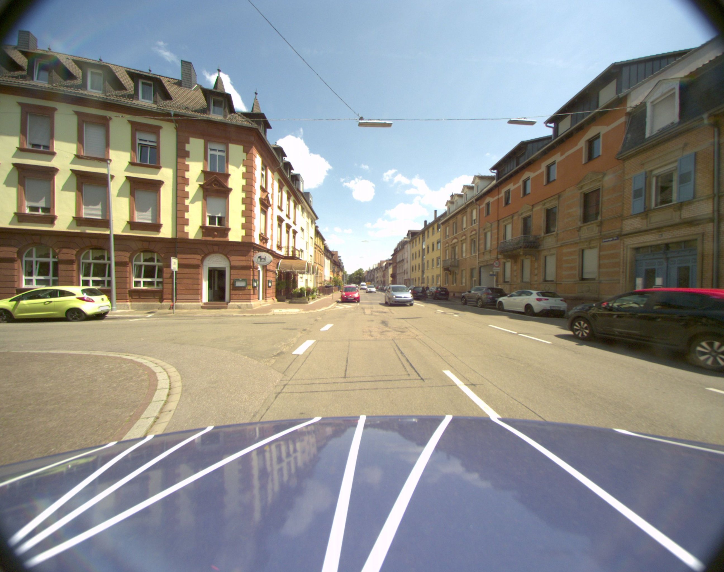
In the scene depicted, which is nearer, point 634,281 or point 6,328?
point 6,328

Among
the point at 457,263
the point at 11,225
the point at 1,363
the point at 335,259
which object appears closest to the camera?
the point at 1,363

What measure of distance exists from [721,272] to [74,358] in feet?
66.5

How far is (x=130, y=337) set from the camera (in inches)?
327

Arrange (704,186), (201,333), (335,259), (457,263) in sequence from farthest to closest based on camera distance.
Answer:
1. (335,259)
2. (457,263)
3. (704,186)
4. (201,333)

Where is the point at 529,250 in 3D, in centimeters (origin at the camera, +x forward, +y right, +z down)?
(1821, 1188, -273)

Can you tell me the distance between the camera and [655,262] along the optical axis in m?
11.3

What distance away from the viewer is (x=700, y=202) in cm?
965

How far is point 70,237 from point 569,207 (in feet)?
93.2

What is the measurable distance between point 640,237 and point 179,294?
23983mm

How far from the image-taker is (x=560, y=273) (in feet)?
53.6

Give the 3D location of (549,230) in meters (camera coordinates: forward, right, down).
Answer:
(17.60, 12.88, -4.03)

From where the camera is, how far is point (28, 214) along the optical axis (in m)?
13.2

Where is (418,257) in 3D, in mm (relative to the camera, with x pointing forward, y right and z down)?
(52344, 11417, -6346)

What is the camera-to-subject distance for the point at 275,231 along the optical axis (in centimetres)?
2116

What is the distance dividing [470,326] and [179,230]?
16.5 metres

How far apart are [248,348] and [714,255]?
16.4m

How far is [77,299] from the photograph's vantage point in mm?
10912

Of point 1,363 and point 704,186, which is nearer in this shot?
point 1,363

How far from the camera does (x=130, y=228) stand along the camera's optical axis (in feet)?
46.9

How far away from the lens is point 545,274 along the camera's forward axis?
17.8 m

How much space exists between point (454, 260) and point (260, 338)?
98.2 ft
